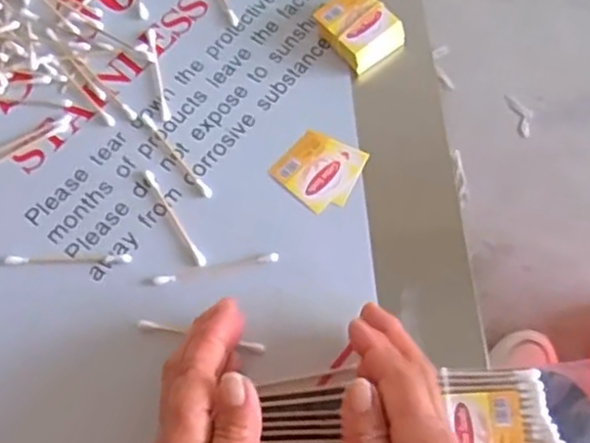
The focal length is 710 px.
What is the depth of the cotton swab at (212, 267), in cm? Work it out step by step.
Endpoints: (144, 283), (279, 255)
True size ≈ 8.1 cm
Size in pixels = √((279 − 144)² + (283 − 255)²) = 138 px
Distance from the camera = focal length × true size / size in pixels = 710 × 8.1 / 138 = 41.7 cm
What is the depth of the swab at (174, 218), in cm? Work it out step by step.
Endpoints: (145, 169), (204, 266)
True size ≈ 6.9 cm
Size in pixels = √((204 − 145)² + (266 − 169)²) = 114 px
Distance from the camera = focal length × true size / size in pixels = 710 × 6.9 / 114 = 43.0 cm
